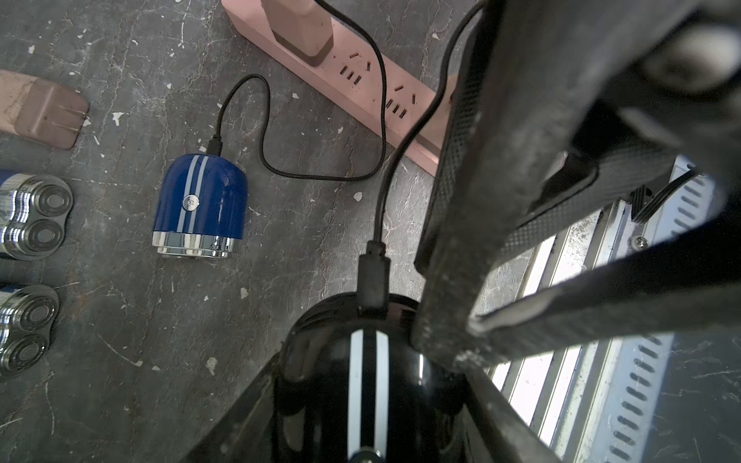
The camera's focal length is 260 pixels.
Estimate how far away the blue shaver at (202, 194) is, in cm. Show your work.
True span ~ 6.6 cm
Opposite edges: (195, 256), (207, 154)
Apparent span = sqrt((207 - 195)**2 + (256 - 154)**2) = 103 px
Distance from the camera = focal length * true span / apparent span = 260 * 6.6 / 103 = 16.7 cm
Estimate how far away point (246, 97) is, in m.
0.216
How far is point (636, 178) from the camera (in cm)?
7.3
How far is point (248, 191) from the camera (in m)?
0.206
